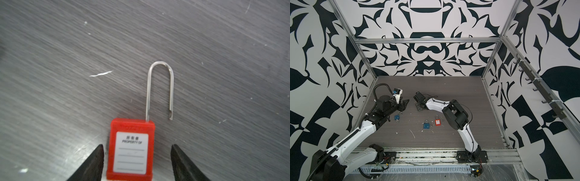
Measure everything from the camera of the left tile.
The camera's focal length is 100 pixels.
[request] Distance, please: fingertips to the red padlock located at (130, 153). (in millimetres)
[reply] 8 mm
